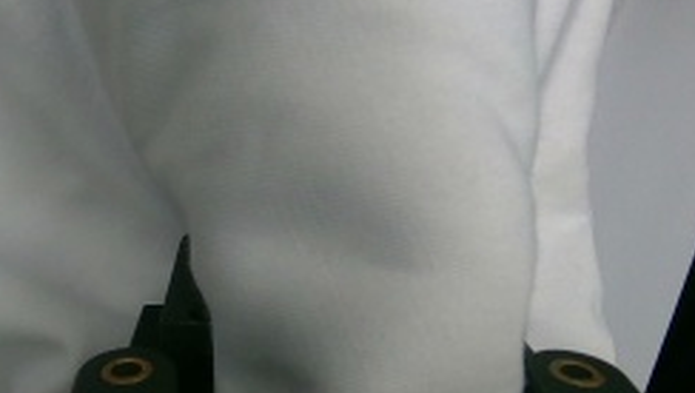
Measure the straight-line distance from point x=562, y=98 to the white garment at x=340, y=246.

66mm.

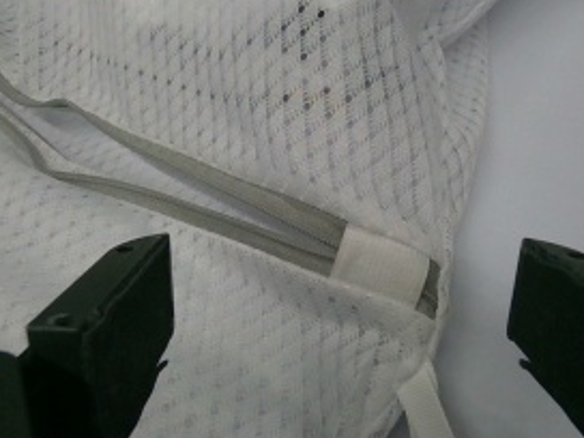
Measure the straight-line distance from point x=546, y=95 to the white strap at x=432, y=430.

153mm.

